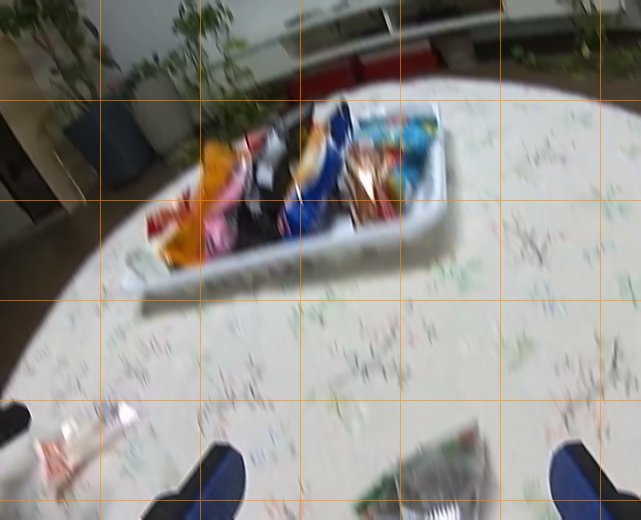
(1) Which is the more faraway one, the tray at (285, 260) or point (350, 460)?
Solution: tray at (285, 260)
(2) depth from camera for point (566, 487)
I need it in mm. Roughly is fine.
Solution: 85
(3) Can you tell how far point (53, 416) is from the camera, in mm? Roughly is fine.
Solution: 329
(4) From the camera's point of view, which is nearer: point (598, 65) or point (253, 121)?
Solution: point (598, 65)
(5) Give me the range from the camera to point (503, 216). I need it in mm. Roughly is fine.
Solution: 278
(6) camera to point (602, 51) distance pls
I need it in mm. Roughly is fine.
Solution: 1385
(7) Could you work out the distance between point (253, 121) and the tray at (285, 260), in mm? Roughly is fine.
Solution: 1906
